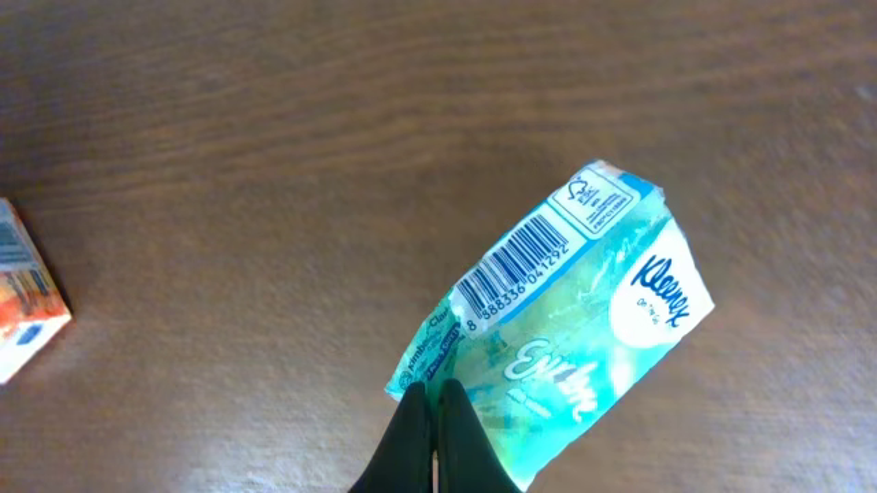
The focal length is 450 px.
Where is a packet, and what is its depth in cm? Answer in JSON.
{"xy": [562, 317], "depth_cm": 9.4}
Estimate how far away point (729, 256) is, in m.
0.127
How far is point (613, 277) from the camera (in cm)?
9.3
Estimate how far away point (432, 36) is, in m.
0.156
